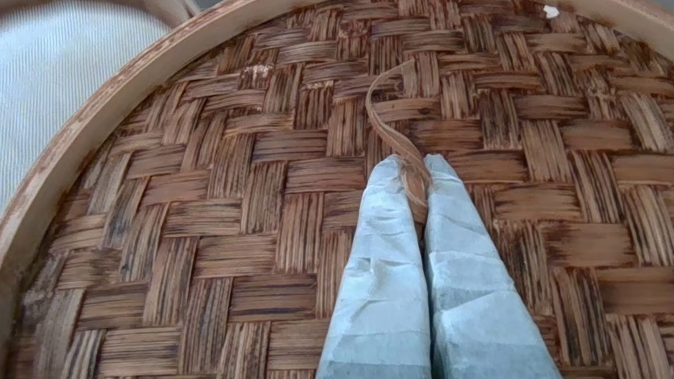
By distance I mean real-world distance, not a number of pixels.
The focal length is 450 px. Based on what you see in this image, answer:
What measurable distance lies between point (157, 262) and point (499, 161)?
113mm

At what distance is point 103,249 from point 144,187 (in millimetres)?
24

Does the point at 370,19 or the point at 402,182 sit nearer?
the point at 402,182

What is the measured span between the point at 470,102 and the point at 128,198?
0.404ft

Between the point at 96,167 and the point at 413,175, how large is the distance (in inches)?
4.67

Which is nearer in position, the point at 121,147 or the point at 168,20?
the point at 121,147

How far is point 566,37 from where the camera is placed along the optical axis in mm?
162

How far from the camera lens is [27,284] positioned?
0.495 feet

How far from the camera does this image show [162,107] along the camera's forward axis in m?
0.178

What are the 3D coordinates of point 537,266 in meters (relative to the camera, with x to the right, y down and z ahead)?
(0.056, 0.021, 0.120)

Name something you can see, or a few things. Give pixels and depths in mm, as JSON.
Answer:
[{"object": "lid", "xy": [243, 227], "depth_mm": 147}]

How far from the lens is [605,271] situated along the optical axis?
0.117 m

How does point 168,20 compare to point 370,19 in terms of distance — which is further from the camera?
point 168,20

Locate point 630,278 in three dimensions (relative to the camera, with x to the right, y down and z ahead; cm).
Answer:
(8.1, 2.4, 11.5)

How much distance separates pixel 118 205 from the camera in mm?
160

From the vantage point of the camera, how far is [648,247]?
0.119 metres

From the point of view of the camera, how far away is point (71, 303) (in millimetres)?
144

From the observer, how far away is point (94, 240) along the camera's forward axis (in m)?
0.154
